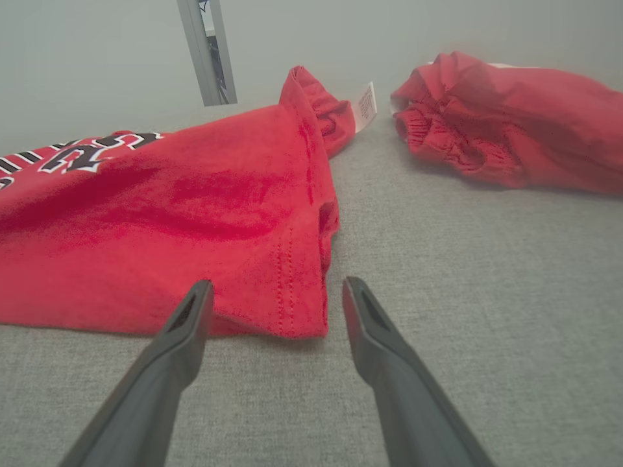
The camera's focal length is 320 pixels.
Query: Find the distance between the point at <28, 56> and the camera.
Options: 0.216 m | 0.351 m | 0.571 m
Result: 0.571 m
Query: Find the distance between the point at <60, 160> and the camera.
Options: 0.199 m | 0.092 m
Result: 0.199 m
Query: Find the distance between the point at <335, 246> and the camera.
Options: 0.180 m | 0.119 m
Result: 0.180 m
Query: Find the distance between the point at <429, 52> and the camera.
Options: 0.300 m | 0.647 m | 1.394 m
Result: 0.647 m
